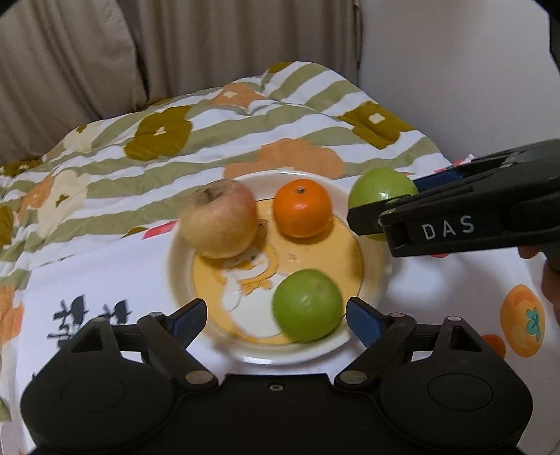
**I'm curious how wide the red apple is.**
2.7 inches

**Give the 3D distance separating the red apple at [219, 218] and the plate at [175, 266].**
2.5 inches

